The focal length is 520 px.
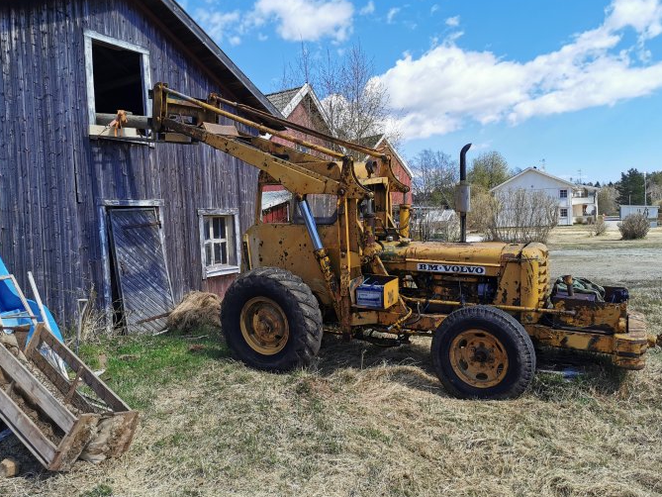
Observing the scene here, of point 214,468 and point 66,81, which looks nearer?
point 214,468

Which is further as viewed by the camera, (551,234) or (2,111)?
(551,234)

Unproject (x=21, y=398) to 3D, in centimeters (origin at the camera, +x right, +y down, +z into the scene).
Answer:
(-240, 116, 402)

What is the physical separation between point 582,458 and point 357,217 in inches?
127

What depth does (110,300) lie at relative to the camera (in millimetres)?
7814

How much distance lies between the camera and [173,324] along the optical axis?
27.4ft

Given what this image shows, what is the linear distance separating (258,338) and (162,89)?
131 inches

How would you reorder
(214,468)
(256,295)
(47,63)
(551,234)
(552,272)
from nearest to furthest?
(214,468), (256,295), (47,63), (552,272), (551,234)

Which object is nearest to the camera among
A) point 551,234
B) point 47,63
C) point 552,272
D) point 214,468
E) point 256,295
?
point 214,468

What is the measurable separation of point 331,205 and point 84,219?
28.3ft

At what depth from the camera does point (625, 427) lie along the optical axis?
427 centimetres

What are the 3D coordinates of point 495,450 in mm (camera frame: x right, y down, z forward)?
(1231, 1517, 3877)

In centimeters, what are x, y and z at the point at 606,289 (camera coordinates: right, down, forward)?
(297, 44, 556)

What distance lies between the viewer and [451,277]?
571 cm

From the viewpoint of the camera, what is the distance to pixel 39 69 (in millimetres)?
7176

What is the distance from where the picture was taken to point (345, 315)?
228 inches

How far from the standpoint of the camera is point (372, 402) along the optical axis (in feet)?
15.9

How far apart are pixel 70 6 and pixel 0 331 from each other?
5.13 metres

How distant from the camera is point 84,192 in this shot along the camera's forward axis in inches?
299

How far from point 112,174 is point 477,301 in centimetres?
576

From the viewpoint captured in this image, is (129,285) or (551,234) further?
(551,234)

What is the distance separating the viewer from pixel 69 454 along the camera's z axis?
12.0 feet

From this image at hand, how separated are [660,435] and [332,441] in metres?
2.60
